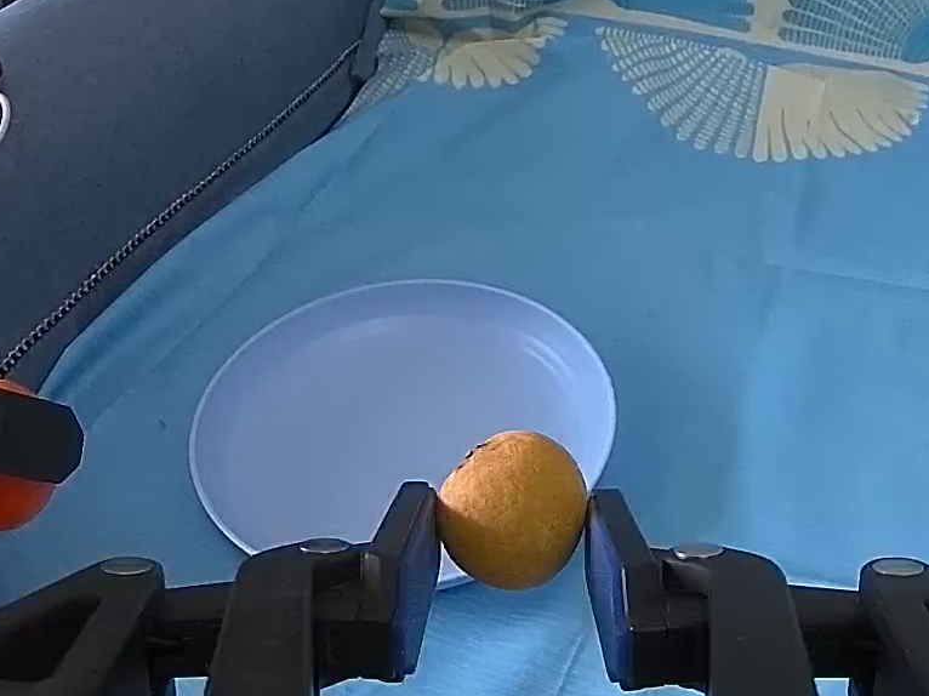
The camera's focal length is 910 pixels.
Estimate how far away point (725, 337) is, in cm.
46.8
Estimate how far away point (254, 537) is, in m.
0.369
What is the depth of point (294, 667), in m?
0.073
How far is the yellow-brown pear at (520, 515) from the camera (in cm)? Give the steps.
Actual size ~ 2.1 cm
Opposite edges: (463, 459), (567, 562)
Size in pixels = sqrt((567 - 463)**2 + (562 - 459)**2) = 146 px
Distance = focal length * actual size / size in pixels = 910 * 2.1 / 146 = 13.1 cm
